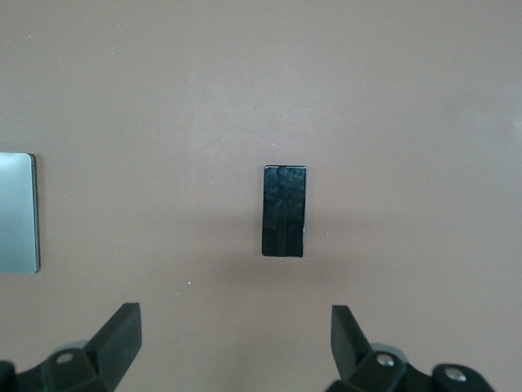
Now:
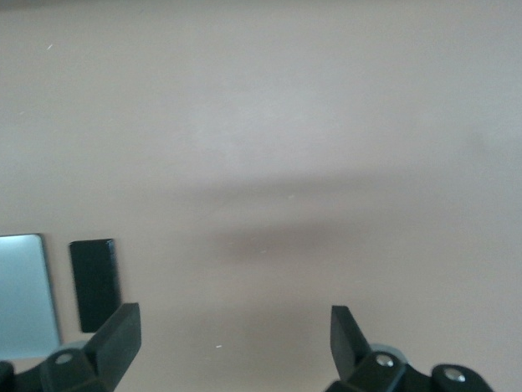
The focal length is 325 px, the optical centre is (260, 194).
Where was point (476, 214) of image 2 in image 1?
[442, 182]
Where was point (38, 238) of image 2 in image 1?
[30, 158]
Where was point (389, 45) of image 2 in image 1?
[377, 15]
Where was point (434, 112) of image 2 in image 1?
[412, 81]
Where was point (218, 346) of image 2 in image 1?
[188, 282]
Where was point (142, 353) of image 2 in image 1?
[115, 281]
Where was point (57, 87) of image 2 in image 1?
[67, 18]
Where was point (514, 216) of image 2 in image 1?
[477, 187]
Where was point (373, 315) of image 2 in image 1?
[338, 268]
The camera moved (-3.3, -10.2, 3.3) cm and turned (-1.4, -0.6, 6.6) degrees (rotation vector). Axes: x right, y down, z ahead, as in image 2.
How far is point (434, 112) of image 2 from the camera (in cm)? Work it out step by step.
In image 1: (412, 81)
Lens distortion: small
With the camera's turn undone = (412, 81) rotated by (1.4, 0.6, -6.6) degrees = (403, 54)
Parallax in y = 54 - 112 = -58 px
Pixels from centre = 54 - 194 = -140 px
Depth = (focal length * move down - pixels from centre * move ahead) / parallax = (325 * (-10.2) - (-140) * 3.3) / (-58) = (-3315 - (-462)) / (-58) = -2853 / (-58) = 49.2 cm
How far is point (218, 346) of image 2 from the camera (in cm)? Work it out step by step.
In image 1: (188, 282)
Lens distortion: small
With the camera's turn undone = (188, 282) rotated by (1.4, 0.6, -6.6) degrees = (202, 281)
Parallax in y = 281 - 346 = -65 px
Pixels from centre = 281 - 194 = 87 px
Depth = (focal length * move down - pixels from centre * move ahead) / parallax = (325 * (-10.2) - 87 * 3.3) / (-65) = (-3315 - 287.1) / (-65) = -3602.1 / (-65) = 55.4 cm
